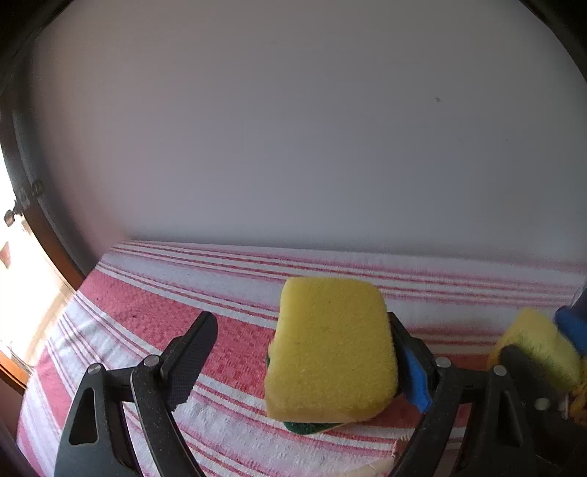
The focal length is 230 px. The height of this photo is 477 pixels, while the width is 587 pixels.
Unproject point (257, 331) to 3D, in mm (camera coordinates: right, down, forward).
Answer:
(-30, 62, 168)

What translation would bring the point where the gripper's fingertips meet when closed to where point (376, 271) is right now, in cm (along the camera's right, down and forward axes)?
(7.3, -1.7, 6.4)

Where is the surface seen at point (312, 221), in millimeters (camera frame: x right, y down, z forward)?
(16, -28, 207)

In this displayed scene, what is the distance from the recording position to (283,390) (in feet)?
0.23

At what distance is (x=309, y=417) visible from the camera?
6.7 centimetres

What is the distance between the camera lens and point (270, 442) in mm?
101

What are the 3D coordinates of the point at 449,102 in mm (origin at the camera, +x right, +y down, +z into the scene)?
(106, -102, 103)

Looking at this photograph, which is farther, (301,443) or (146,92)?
(146,92)

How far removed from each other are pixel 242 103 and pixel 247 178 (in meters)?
0.07

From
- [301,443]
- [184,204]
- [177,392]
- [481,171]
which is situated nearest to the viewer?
[177,392]

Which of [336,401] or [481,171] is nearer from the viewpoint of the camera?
[336,401]

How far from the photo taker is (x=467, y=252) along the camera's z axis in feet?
0.57

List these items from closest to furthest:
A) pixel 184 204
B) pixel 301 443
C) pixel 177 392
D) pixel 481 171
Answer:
pixel 177 392 < pixel 301 443 < pixel 481 171 < pixel 184 204

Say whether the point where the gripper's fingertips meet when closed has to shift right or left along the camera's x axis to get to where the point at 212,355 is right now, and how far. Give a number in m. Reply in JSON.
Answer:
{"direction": "left", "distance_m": 0.064}

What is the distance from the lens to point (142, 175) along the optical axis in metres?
0.23

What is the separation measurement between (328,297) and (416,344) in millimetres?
47

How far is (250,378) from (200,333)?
0.07 metres

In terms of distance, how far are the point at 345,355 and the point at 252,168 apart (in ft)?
0.55

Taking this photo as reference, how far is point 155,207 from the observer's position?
25.9cm

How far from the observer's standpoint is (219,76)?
13.4 cm

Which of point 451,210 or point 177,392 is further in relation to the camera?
point 451,210

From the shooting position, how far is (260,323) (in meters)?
0.17

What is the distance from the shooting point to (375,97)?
121 mm

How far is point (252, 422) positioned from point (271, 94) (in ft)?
0.75

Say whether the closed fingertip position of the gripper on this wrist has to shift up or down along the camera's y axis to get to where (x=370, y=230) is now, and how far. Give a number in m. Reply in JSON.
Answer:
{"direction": "up", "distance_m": 0.054}

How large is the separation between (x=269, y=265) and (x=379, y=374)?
16.4 cm

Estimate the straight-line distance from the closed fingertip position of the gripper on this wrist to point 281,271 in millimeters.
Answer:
86
